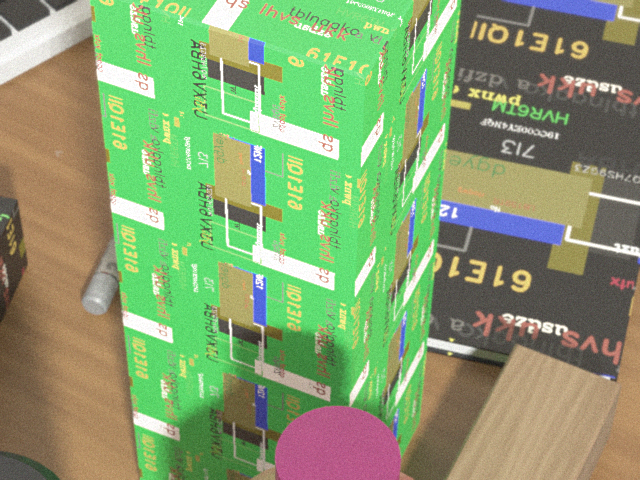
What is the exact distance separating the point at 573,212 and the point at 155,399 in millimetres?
203

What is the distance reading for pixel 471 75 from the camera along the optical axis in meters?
0.748

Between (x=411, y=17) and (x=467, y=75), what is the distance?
0.975 ft

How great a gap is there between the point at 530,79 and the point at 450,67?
9.51 inches

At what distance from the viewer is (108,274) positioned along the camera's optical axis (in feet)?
2.222

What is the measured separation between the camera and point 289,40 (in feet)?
1.442

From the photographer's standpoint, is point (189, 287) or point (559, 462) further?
point (559, 462)

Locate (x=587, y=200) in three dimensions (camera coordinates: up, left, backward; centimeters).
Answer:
(1.5, -10.2, -70.5)

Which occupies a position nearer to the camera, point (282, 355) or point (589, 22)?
point (282, 355)

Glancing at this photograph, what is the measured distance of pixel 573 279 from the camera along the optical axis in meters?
0.679

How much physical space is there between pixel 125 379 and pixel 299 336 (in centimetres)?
15.5

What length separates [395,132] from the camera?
477 mm

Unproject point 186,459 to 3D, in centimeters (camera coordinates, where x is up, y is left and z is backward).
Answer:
(-7.1, 4.3, -59.3)

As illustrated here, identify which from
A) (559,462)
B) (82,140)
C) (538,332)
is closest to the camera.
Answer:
(559,462)

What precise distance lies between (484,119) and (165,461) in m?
0.213

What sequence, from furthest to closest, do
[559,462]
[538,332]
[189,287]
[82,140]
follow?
[82,140]
[538,332]
[559,462]
[189,287]

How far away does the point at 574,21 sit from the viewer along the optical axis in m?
0.770

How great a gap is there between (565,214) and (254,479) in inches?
9.86

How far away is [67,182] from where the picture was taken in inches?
28.29

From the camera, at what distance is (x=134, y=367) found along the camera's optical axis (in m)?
0.566

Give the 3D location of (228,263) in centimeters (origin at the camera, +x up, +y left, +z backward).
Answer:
(-0.6, 2.5, -50.7)

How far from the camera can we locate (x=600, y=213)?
2.297 ft
